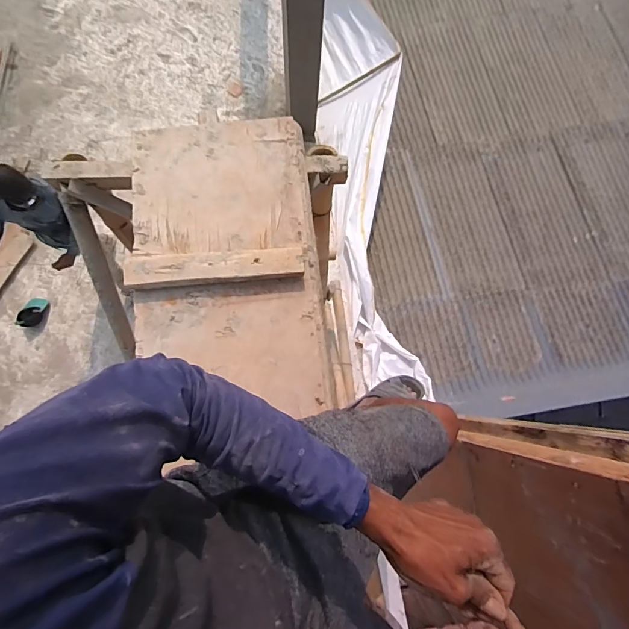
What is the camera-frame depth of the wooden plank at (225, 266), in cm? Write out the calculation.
Edge pixels: (123, 272), (304, 265)
True size across the line of sight: about 30.7 cm
Size in the image = sqrt((304 - 123)^2 + (272 - 265)^2) = 181 px
Focal length: about 400 px
Distance = focal length * true size / size in the image = 400 * 30.7 / 181 = 67.8 cm
